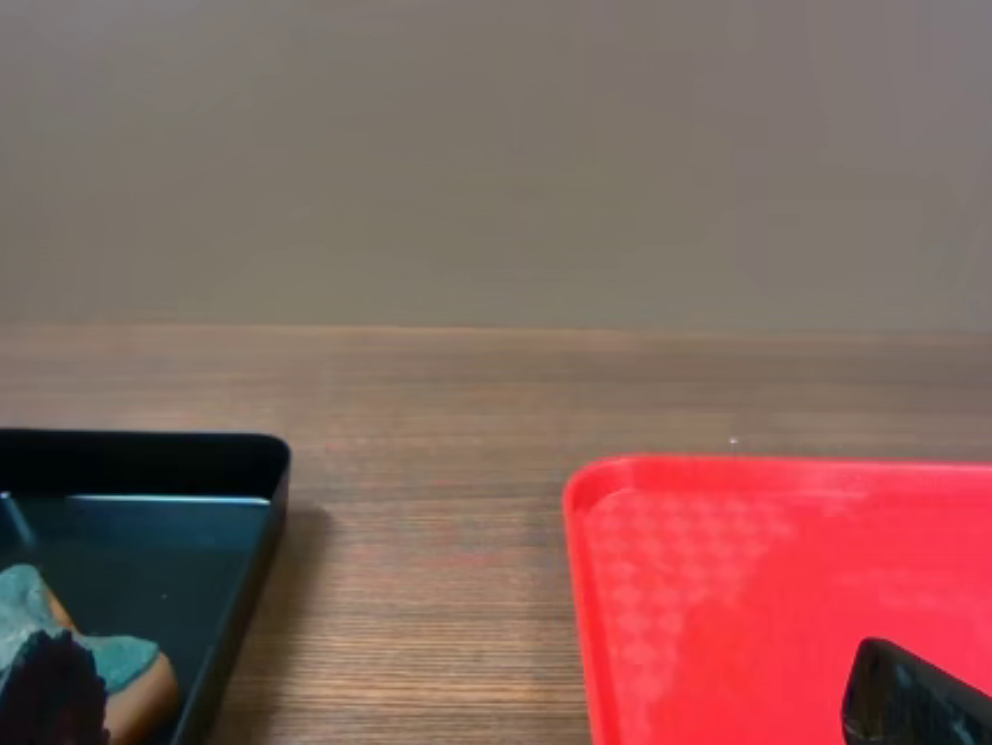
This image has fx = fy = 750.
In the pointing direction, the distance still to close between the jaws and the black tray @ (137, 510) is 10.3 in.
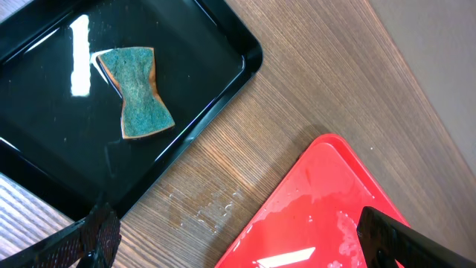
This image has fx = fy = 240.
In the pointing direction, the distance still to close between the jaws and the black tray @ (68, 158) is 5.6 in.
